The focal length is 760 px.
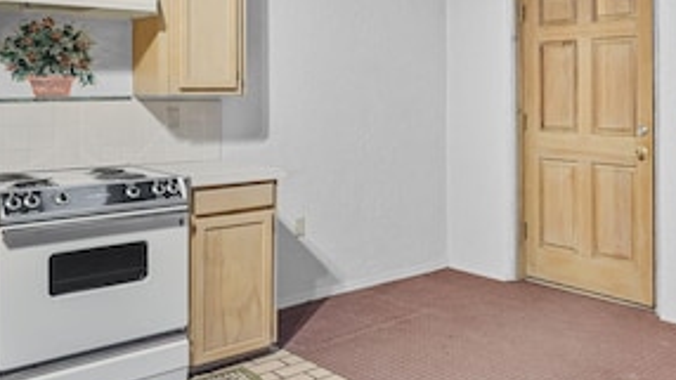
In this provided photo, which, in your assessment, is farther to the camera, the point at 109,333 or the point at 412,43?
the point at 412,43

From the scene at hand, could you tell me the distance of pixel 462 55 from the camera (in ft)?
17.3

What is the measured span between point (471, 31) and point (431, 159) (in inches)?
37.1

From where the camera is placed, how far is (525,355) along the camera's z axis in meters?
3.73

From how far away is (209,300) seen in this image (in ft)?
11.5

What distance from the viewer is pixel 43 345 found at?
9.84 ft

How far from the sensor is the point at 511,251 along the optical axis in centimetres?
509

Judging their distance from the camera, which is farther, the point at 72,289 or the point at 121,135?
the point at 121,135

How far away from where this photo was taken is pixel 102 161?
3.80 metres

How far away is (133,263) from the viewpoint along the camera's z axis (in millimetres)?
3202

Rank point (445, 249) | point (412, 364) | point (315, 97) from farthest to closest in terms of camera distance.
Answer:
point (445, 249) > point (315, 97) > point (412, 364)

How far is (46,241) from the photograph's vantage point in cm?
295

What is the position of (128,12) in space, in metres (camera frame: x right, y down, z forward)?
(-0.96, -0.82, 3.47)

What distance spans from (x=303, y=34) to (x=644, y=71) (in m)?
2.01

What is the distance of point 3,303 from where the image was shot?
2886 millimetres

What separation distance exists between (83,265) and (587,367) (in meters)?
2.27

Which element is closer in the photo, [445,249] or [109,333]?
[109,333]

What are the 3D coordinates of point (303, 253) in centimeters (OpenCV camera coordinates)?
(-20, 38, 467)

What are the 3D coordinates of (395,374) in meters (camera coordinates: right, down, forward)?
(0.27, 0.83, 3.53)

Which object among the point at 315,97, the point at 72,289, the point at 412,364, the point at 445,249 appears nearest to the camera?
the point at 72,289

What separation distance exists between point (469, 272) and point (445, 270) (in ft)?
0.58

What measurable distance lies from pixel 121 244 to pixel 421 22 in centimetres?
286

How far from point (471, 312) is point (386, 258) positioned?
856 mm
